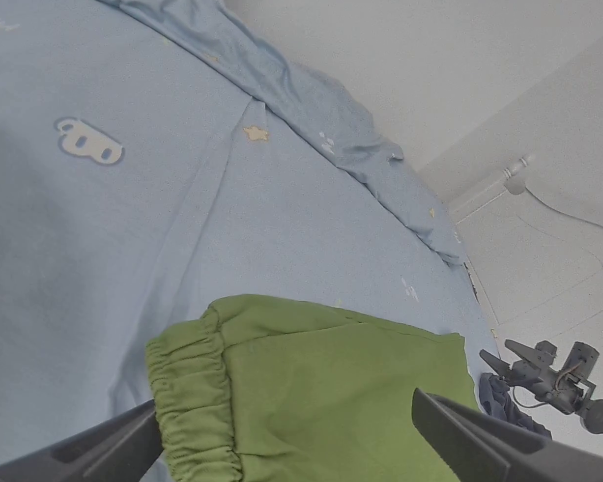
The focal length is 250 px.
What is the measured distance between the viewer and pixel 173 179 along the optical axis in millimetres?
163

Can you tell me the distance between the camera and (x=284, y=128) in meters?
0.376

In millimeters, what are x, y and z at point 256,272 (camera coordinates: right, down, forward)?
(-30, 21, 168)

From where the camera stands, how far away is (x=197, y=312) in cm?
12.2

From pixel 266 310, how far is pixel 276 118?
13.57 inches

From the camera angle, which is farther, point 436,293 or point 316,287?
point 436,293

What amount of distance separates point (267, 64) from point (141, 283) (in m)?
0.417

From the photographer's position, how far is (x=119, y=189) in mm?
128

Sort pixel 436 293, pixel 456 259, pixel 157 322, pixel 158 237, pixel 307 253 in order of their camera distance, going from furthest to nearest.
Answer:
pixel 456 259, pixel 436 293, pixel 307 253, pixel 158 237, pixel 157 322

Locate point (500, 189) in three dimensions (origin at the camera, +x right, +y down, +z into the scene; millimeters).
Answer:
(950, -271, 1041)

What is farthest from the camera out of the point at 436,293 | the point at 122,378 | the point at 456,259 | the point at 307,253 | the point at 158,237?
the point at 456,259

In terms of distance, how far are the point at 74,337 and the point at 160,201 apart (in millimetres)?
94

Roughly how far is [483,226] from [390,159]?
79.7 centimetres

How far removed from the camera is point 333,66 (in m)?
1.207

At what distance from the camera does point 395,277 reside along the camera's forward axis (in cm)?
34.5

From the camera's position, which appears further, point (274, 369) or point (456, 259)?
point (456, 259)

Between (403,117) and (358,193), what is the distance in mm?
1279

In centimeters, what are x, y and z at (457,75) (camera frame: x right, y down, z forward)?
(87.9, -96.4, 120.4)

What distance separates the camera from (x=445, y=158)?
59.97 inches

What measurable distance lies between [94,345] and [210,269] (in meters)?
0.075

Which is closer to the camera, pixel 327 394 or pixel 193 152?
pixel 327 394

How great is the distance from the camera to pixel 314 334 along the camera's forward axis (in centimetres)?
13.0

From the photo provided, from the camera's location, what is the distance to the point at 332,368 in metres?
0.126
